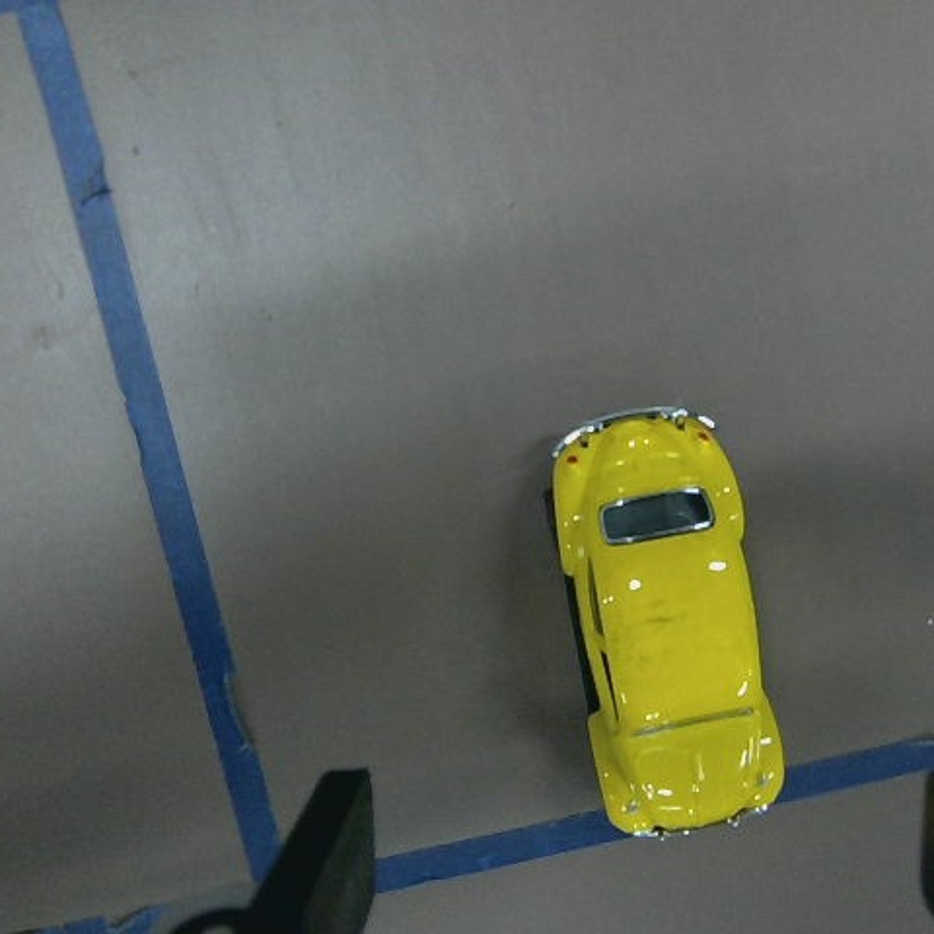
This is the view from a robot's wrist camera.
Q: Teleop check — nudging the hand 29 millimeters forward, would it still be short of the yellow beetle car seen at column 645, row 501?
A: Yep.
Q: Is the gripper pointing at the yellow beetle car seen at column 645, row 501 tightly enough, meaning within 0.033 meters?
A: Nope.
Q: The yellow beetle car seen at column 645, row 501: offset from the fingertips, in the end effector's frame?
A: Right by 5 millimeters / up by 44 millimeters / forward by 56 millimeters.
